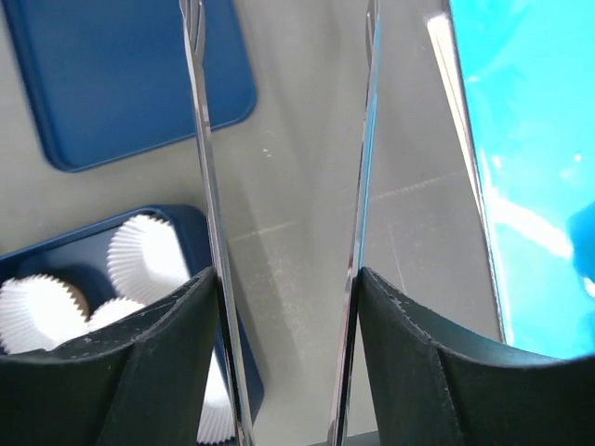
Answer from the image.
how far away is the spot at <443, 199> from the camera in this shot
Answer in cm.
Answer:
The depth is 27.5 cm.
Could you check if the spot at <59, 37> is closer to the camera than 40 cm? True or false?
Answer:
True.
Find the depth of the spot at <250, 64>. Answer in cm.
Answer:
The camera is 28.5 cm from the spot at <250, 64>.
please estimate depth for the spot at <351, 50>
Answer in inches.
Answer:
10.9 in from the camera.
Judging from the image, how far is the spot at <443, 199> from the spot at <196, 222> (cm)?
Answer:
My estimate is 18.8 cm.
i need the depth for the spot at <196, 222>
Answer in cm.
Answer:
The spot at <196, 222> sits about 27.5 cm away.
